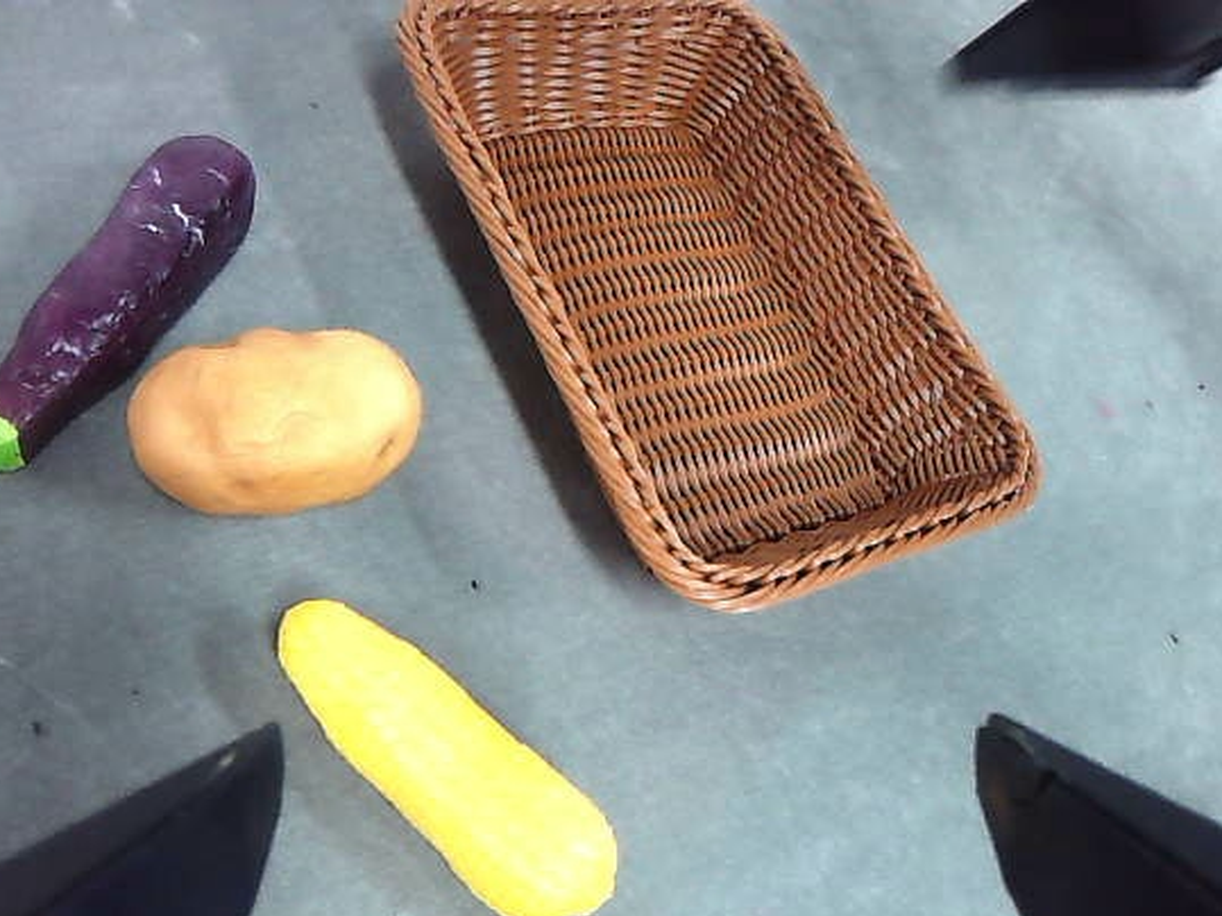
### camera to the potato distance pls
330 mm

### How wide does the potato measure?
61 mm

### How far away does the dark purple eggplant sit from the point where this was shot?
350 mm

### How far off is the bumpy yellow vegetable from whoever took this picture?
315 mm

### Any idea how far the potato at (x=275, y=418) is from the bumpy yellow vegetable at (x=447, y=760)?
122 mm

